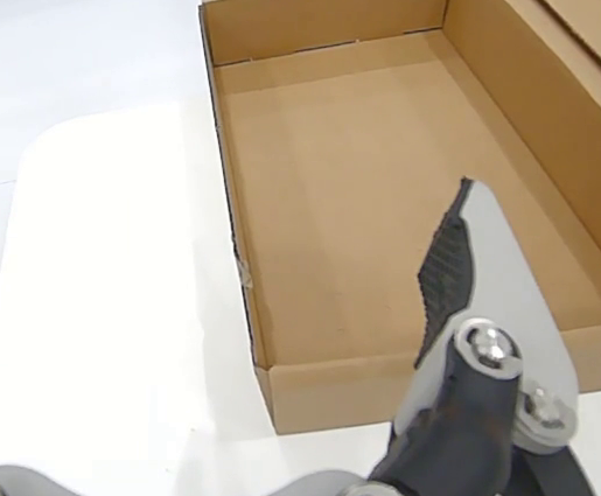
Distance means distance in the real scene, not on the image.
The distance of the spot at <277, 100> from the spot at <27, 76> is about 1.411 m.
The z-distance from the camera to the spot at <277, 100> is 0.443 m.
The estimated depth of the spot at <81, 321> from the camera is 0.337 m.
Between the spot at <96, 12> and the spot at <14, 389>, the nearer to the camera turns out to be the spot at <14, 389>.
The real-world distance between the spot at <96, 12> and the spot at <240, 357> is approximately 1.726 m.
